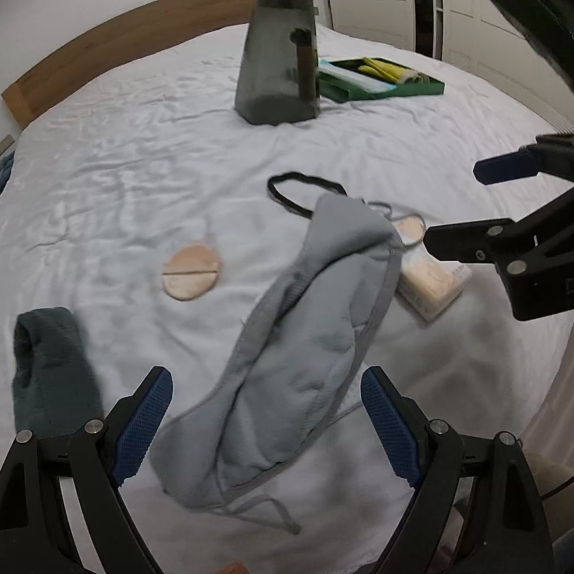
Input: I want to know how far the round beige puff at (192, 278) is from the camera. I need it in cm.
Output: Roughly 22.1 centimeters.
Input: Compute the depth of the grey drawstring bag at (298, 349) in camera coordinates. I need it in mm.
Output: It's about 150 millimeters away.
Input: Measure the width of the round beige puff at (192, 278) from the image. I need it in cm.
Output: Around 5.5 centimeters, I'd say.
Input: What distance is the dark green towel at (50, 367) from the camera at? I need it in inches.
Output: It's roughly 6.7 inches from the lens.
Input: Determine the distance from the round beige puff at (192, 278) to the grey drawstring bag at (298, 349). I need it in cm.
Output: ~11.5 centimeters
